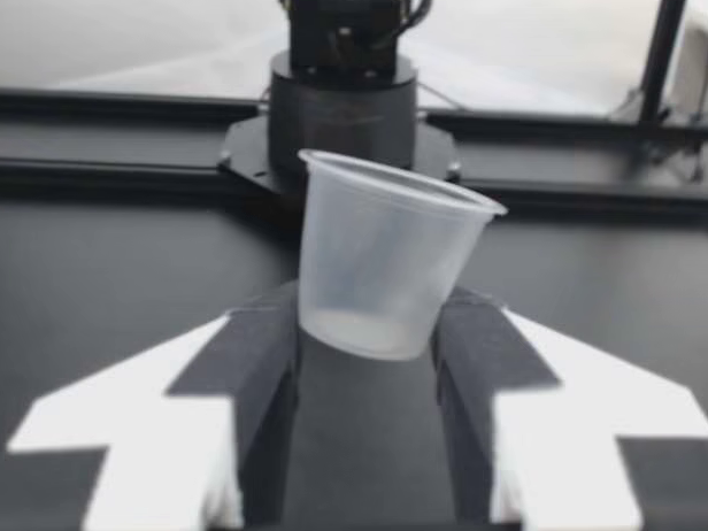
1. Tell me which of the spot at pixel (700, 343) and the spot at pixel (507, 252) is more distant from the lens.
Between the spot at pixel (700, 343) and the spot at pixel (507, 252), the more distant from the lens is the spot at pixel (507, 252).
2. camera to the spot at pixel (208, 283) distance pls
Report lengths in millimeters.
The spot at pixel (208, 283) is at a depth of 505 millimeters.
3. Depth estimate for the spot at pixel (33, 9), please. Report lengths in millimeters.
From the viewpoint of this photo, the spot at pixel (33, 9) is 831 millimeters away.
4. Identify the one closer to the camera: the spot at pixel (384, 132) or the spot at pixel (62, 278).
The spot at pixel (384, 132) and the spot at pixel (62, 278) differ in depth, and the closer of them is the spot at pixel (62, 278).
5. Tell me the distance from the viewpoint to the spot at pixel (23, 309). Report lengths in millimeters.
Along the camera's viewing axis, the spot at pixel (23, 309) is 472 millimeters out.
